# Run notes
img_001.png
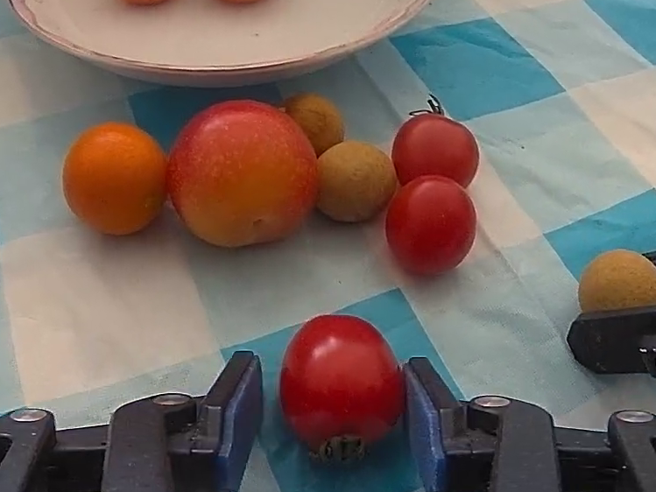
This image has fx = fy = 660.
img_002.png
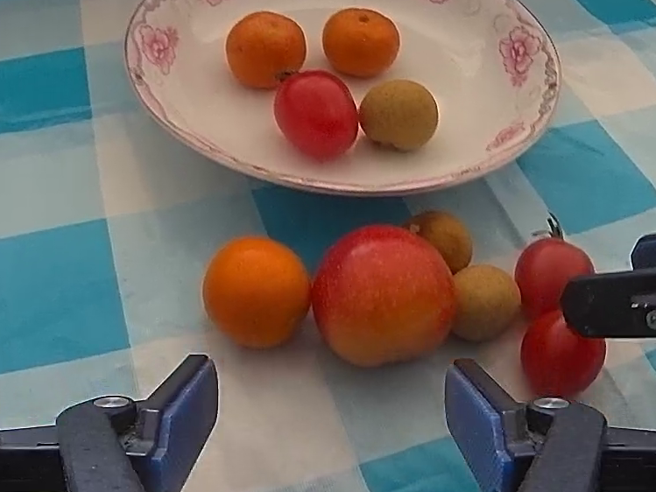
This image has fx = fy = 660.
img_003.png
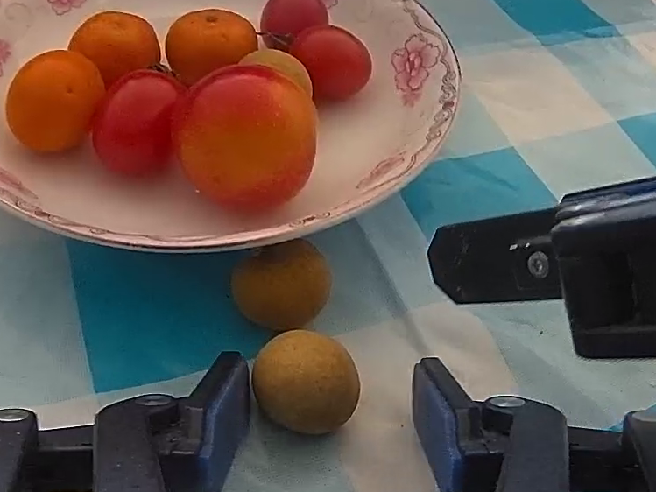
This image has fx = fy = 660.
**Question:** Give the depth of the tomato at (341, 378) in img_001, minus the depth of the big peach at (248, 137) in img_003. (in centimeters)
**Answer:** -3.7

